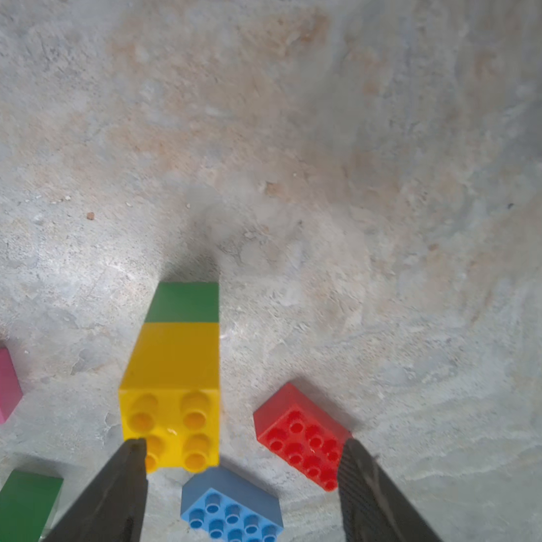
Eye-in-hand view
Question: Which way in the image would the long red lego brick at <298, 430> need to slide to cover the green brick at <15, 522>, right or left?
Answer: left

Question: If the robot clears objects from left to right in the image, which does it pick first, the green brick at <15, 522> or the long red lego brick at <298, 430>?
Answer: the green brick

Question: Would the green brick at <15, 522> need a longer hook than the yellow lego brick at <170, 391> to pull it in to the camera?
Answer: yes

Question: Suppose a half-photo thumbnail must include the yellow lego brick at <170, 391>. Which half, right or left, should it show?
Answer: left

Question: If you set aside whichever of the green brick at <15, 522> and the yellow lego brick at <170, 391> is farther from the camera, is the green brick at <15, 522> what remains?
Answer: no

